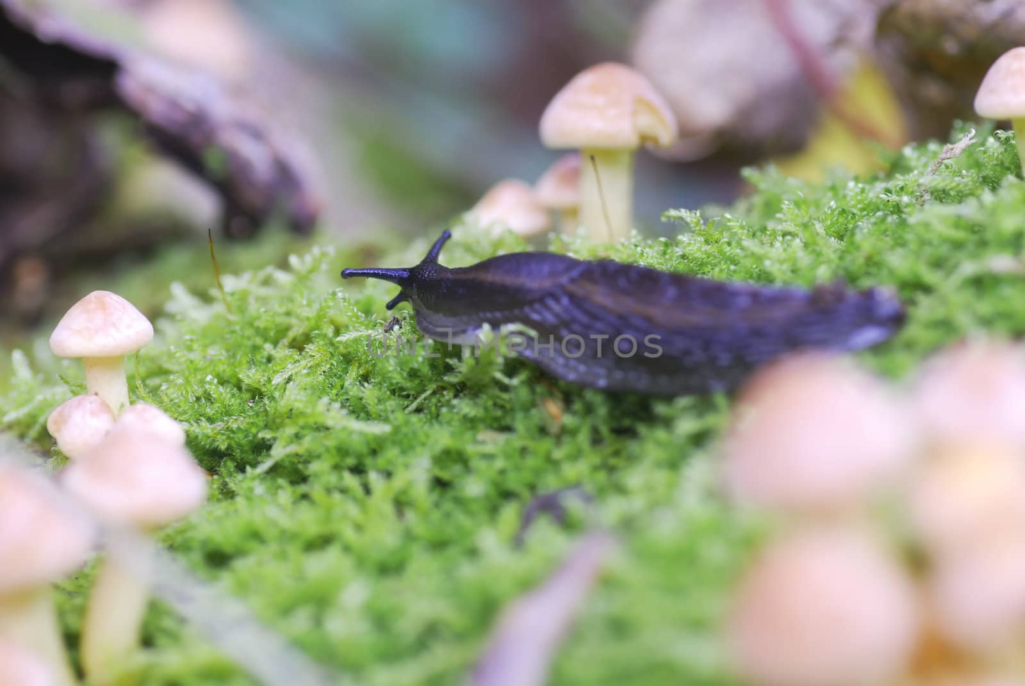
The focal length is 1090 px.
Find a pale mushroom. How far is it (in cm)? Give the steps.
Position in the image: (138, 503)
Edge pixels: (98, 682), (148, 432)
Size in the image = sqrt((148 - 98)^2 + (682 - 432)^2) = 255 px
Physical size ≈ 2.6 cm
Depth = focal length * physical size / size in the image = 1090 * 2.6 / 255 = 11.1 cm
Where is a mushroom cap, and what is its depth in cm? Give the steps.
Position in the image: (815, 437)
Edge pixels: (725, 453), (907, 423)
Size in the image = sqrt((907 - 725)^2 + (453 - 423)^2) = 184 px
Physical size ≈ 1.6 cm
Depth = focal length * physical size / size in the image = 1090 * 1.6 / 184 = 9.5 cm
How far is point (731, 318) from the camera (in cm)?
12.3
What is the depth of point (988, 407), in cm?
9.6
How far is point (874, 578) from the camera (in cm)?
9.1
